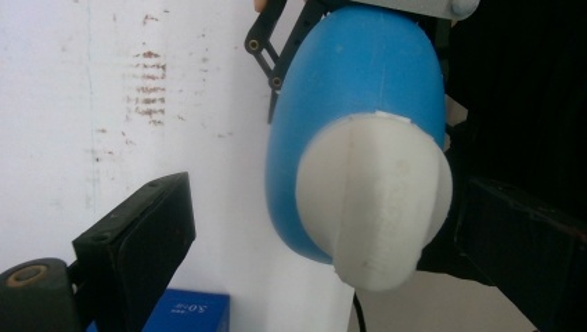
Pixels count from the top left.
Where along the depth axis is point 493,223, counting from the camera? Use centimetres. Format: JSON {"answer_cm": 8.1}
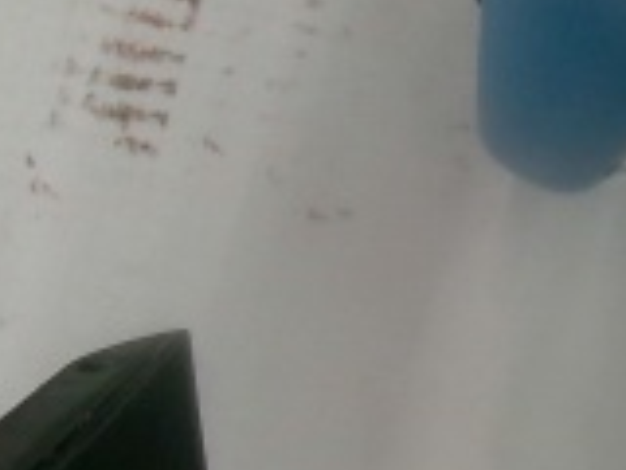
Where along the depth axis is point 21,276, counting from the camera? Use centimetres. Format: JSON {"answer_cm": 33.6}
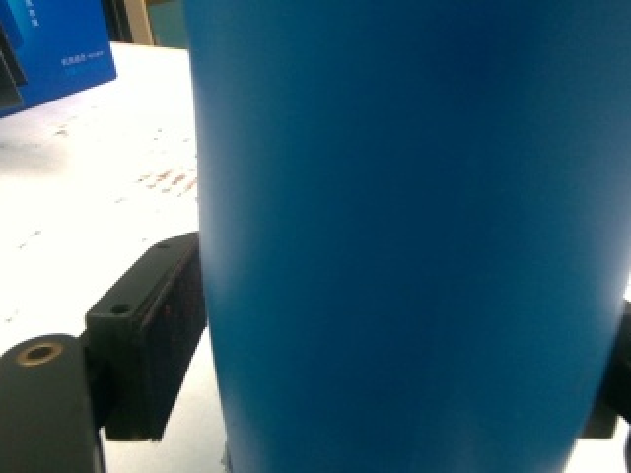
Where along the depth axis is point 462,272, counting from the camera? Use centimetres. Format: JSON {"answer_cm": 4.7}
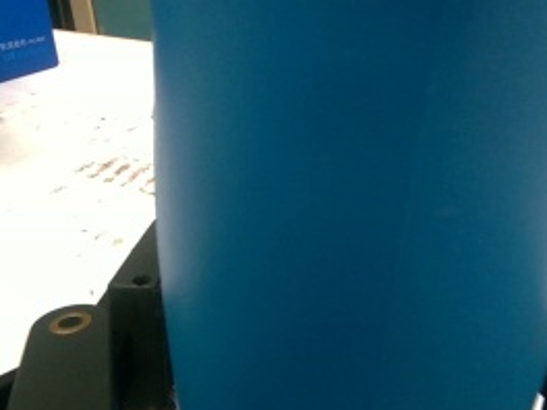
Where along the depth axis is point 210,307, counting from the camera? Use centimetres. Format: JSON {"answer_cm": 5.8}
